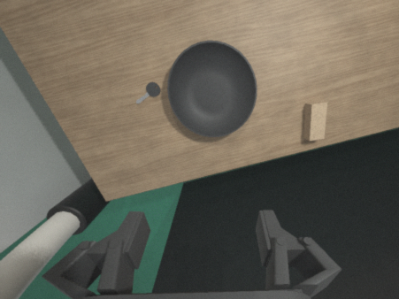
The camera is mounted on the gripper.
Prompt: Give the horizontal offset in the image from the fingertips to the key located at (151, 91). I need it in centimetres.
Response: Approximately 12.4 centimetres to the left.

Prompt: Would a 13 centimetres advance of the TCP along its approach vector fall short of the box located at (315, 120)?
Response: Yes

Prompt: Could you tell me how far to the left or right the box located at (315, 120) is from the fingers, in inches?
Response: 8.5 inches to the right to line up with the box located at (315, 120).

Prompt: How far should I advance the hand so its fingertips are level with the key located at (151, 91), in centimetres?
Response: Approx. 31.8 centimetres.

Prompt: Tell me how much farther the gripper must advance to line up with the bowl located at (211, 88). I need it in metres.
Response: It's 0.323 metres.

